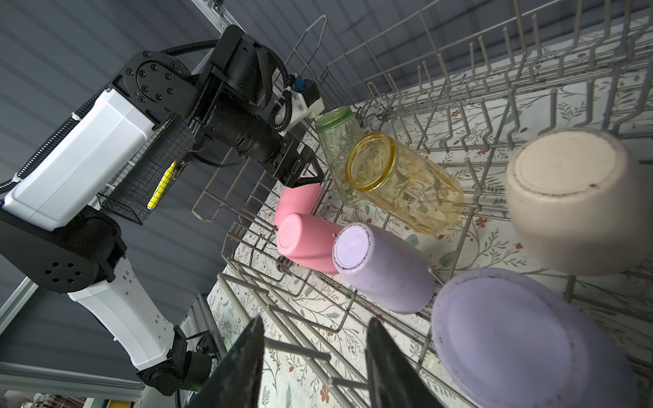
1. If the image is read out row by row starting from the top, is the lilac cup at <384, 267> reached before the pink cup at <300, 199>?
no
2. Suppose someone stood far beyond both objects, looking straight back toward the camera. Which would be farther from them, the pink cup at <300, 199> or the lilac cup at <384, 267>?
the lilac cup
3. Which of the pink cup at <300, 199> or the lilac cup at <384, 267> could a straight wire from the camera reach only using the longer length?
the pink cup
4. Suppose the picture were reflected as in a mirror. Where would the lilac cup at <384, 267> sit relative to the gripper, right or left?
left
